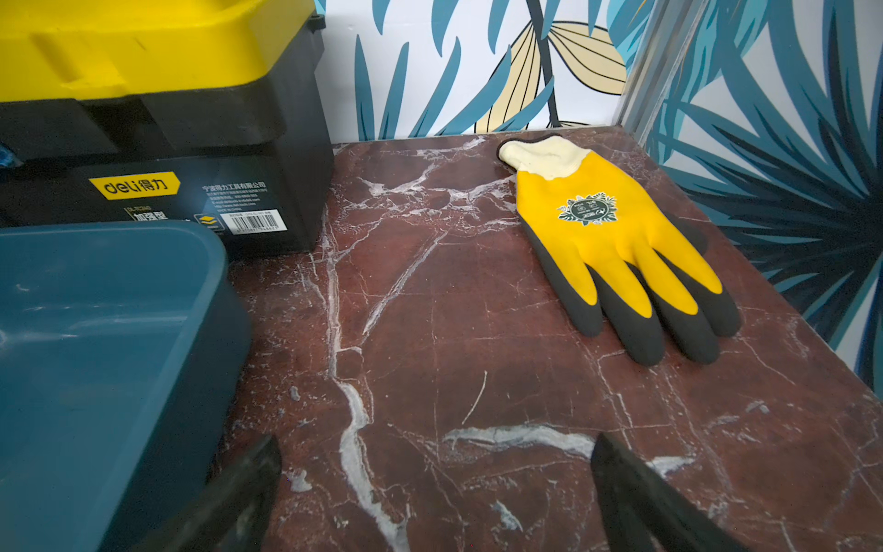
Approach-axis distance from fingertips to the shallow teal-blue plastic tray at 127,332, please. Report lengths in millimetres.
approximately 112 millimetres
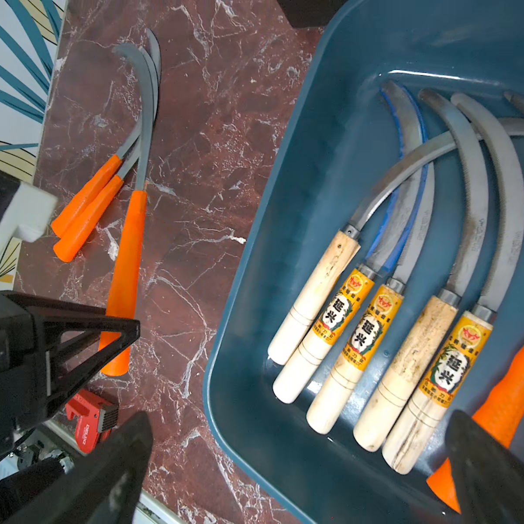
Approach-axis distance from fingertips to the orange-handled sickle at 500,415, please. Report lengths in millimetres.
approximately 82 millimetres
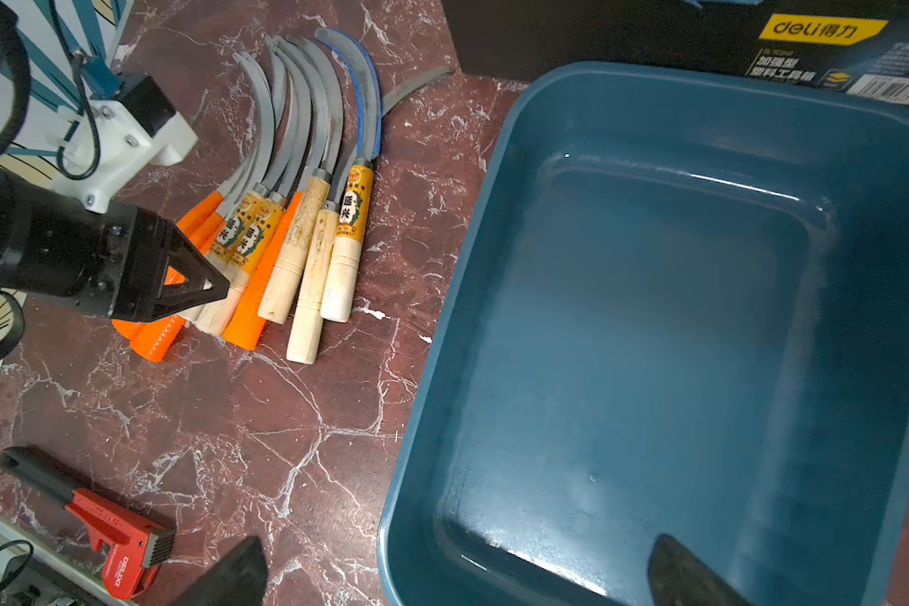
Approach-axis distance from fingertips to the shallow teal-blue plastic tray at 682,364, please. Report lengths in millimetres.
approximately 178 millimetres
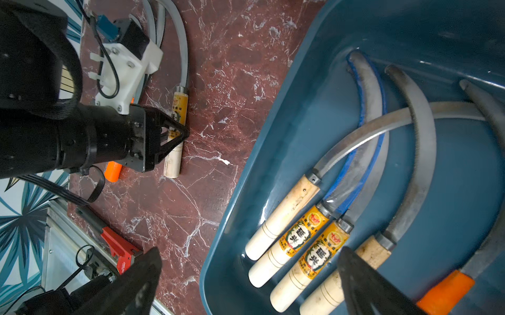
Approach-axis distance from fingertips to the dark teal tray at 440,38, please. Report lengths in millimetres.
approximately 107 millimetres
